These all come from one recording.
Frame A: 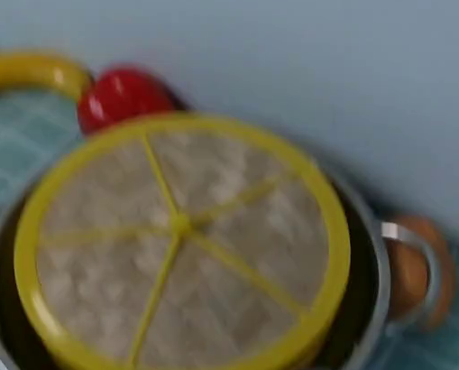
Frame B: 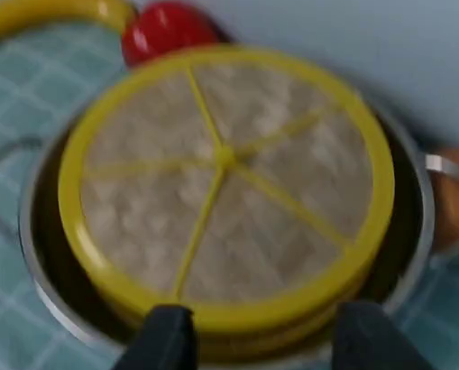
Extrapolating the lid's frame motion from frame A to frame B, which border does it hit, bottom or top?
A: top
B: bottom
A: top
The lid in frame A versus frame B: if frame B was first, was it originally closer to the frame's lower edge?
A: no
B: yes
A: no
